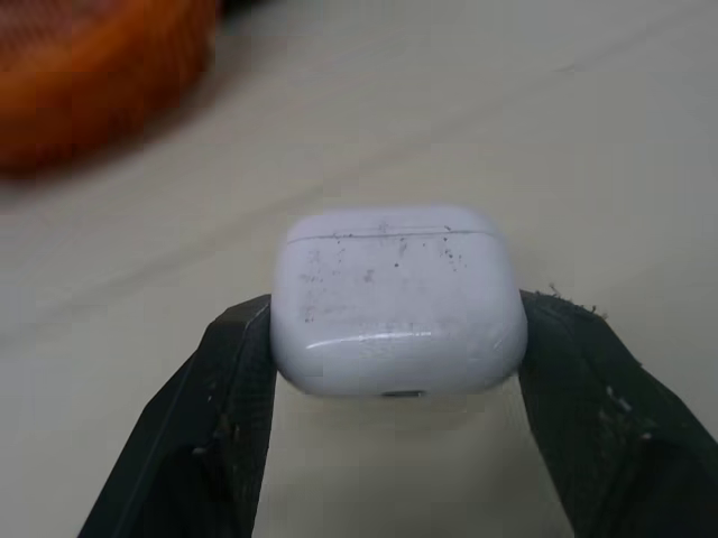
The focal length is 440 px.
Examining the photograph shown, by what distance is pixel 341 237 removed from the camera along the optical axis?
95 millimetres

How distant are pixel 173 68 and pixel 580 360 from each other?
0.915 feet

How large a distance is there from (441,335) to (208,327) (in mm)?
43

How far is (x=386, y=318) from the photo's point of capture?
0.268 feet

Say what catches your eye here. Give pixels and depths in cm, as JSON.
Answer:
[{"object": "earbud case", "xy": [398, 293], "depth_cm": 8.5}, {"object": "lid", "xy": [394, 222], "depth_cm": 9.7}]

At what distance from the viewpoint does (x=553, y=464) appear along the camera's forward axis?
74 mm

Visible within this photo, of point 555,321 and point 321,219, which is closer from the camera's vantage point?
point 555,321

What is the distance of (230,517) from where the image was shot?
6.6 cm

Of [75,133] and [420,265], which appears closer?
[420,265]

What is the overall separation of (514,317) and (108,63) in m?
0.24

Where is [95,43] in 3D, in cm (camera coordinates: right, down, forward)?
(-13.0, -11.1, 21.1)

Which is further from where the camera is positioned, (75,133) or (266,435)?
(75,133)

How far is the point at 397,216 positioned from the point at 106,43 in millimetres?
203

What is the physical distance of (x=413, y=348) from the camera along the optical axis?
0.260 feet

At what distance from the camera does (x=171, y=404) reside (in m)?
0.06

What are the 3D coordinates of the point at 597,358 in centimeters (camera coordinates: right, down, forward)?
(3.7, 1.4, 6.7)

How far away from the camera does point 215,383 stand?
0.07m

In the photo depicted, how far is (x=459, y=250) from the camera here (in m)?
0.09
